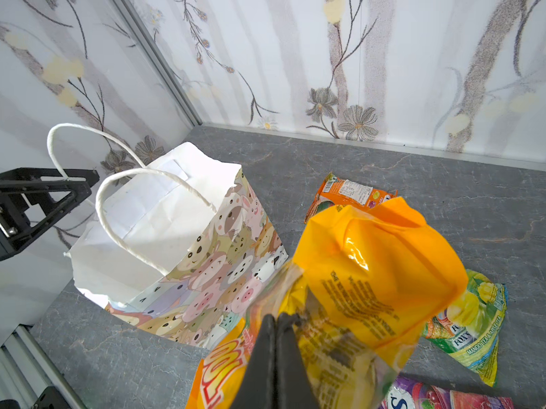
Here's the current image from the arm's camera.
Relative to the point at x=391, y=165, how far back does the point at x=276, y=92 sit? Give it in inches. A rough figure will do. Answer: roughly 4 inches
From the camera, how far is the point at x=388, y=128? Give it in inches. A rough figure will do. Answer: roughly 22 inches
Distance of the point at x=496, y=343 relative to the point at x=276, y=92? Give it in inches. A rough figure will do. Answer: roughly 25 inches
is the point at x=416, y=124 further away than 45 inches from cam Answer: no
